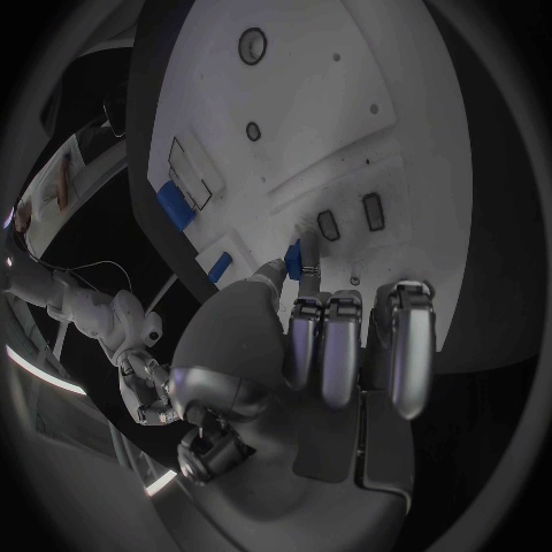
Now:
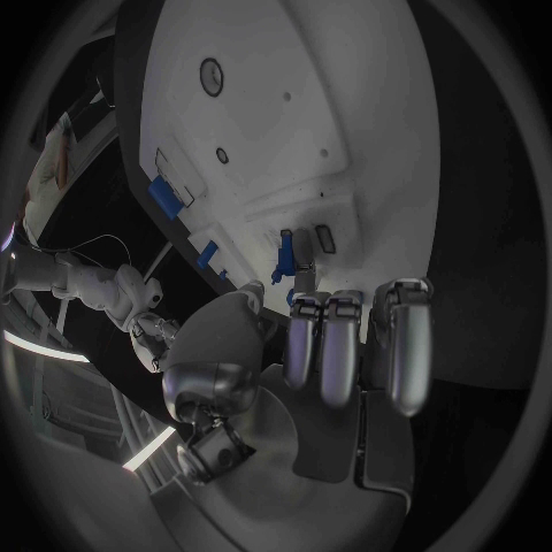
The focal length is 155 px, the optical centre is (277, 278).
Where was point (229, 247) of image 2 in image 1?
[246, 258]
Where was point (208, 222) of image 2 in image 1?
[222, 232]
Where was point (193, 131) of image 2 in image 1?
[219, 111]
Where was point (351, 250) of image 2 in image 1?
[402, 220]
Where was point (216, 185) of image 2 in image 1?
[237, 179]
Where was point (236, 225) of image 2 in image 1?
[257, 228]
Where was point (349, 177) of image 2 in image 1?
[394, 139]
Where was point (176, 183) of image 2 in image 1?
[190, 181]
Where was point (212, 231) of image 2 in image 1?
[226, 239]
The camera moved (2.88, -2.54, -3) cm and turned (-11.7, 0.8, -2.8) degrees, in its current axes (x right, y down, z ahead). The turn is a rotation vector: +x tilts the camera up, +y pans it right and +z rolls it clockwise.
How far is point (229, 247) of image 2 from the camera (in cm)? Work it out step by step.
Same point in image 1: (246, 258)
Lens distortion: too large to triangulate
Depth by eye ≈ 21.4 cm
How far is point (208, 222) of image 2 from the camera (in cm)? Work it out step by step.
Same point in image 1: (222, 232)
Lens distortion: too large to triangulate
Depth by eye ≈ 21.4 cm
